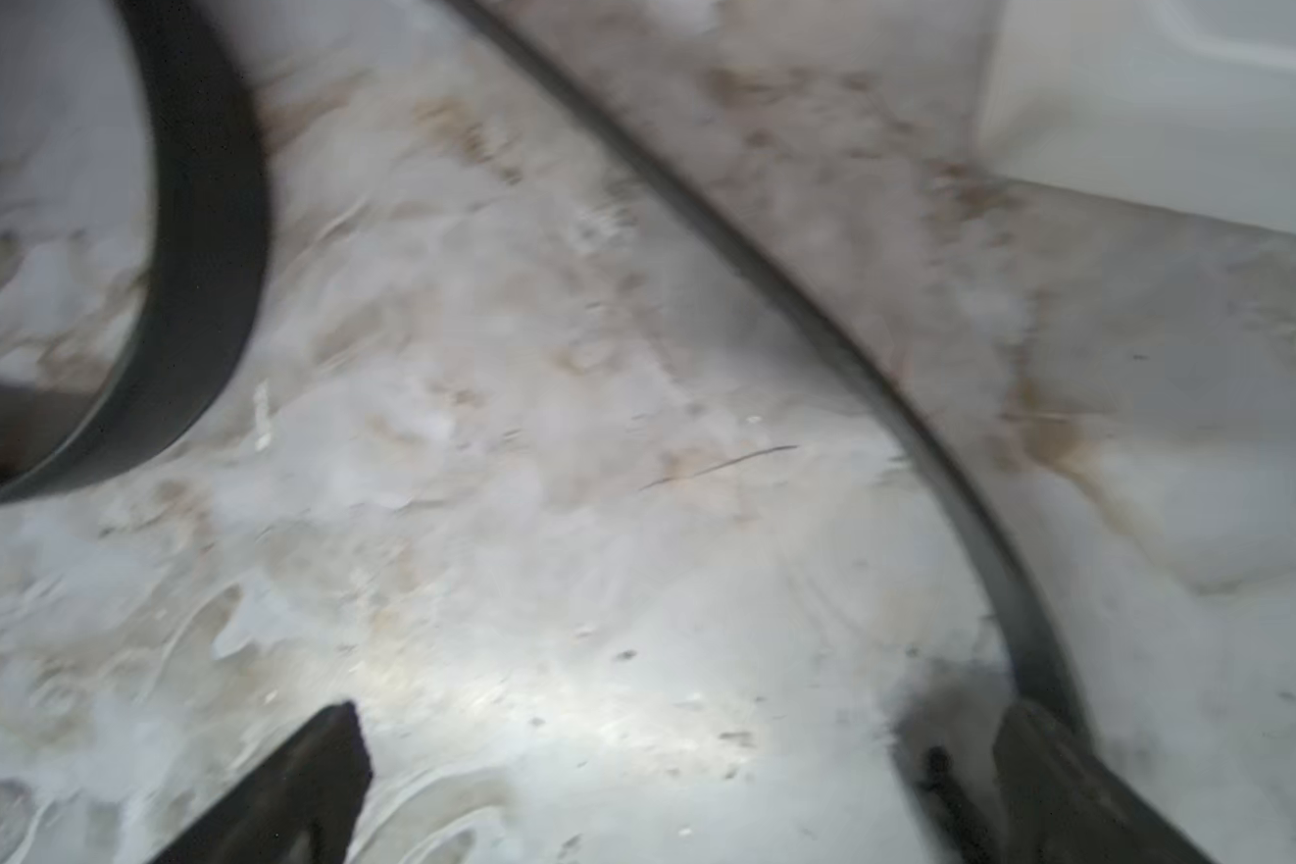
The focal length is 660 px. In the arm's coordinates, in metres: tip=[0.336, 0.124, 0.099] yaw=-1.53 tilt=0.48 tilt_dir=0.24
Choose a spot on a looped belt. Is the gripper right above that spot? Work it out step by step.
Looped belt: pixel (202, 210)
Spot straight below the gripper: (715, 569)
Gap right in the image ≈ -0.126 m
Gap up in the image ≈ 0.087 m
Image right, in the arm's axes = (cos(yaw), sin(yaw)) = (cos(-1.53), sin(-1.53)) = (0.041, -0.999)
Image up, in the arm's axes = (-sin(yaw), cos(yaw)) = (0.999, 0.041)
Move = gap right × image right + gap up × image up = -0.126 × (0.041, -0.999) + 0.087 × (0.999, 0.041) = (0.082, 0.129) m
Target = tip + move = (0.336, 0.124) + (0.082, 0.129) = (0.418, 0.253) m
Distance to move = √(0.082² + 0.129²) = 0.153 m
Lined up (within 0.02 m)? 0.153 ≥ 0.02, so no
